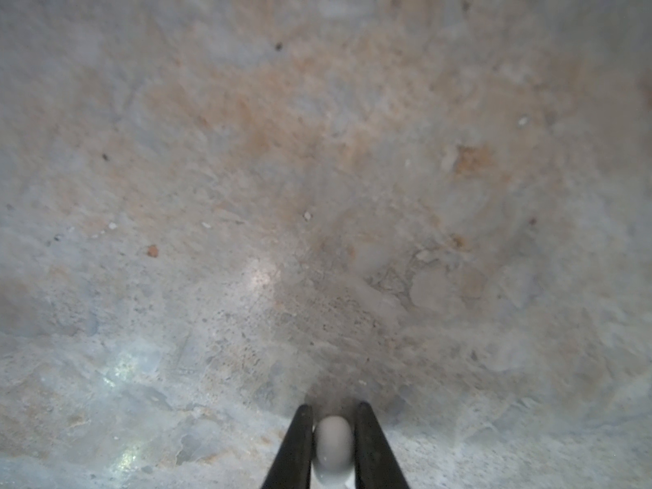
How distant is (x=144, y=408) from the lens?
100 millimetres

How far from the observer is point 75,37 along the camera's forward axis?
66 millimetres

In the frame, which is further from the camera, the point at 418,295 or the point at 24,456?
the point at 24,456

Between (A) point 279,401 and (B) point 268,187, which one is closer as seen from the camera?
(B) point 268,187

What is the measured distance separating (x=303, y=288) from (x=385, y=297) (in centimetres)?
2.4

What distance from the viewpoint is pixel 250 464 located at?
10.5 centimetres

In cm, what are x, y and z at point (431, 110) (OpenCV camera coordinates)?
(2.4, -2.8, 6.3)

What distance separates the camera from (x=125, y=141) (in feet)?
0.235

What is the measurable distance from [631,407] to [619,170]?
7.2 centimetres

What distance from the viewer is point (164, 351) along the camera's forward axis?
9.1 cm

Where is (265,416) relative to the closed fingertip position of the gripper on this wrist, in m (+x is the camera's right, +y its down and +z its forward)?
(-0.022, 0.001, 0.005)

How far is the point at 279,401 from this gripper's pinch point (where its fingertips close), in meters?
0.017

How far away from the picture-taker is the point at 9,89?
7.0cm

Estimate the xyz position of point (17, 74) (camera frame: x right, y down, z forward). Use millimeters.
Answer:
(-73, -38, 69)

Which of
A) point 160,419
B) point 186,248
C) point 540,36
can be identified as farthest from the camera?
point 160,419

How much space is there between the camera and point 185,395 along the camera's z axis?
0.096m

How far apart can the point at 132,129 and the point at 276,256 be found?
1.81 inches

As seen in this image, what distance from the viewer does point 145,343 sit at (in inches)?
3.56

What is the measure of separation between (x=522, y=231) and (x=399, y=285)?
33 mm

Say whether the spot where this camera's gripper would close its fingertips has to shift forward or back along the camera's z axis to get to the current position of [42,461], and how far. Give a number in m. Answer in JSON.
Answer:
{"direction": "forward", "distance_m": 0.025}

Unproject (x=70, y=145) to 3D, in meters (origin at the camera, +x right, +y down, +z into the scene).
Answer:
(-0.066, -0.024, 0.073)

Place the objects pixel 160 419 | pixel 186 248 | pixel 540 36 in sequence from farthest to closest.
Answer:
1. pixel 160 419
2. pixel 186 248
3. pixel 540 36

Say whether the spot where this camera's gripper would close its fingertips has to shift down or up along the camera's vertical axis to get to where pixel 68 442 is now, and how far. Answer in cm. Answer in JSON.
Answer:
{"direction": "down", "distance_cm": 2.0}

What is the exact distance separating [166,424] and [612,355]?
0.151m

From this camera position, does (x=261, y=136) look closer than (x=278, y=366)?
Yes

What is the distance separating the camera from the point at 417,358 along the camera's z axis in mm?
83
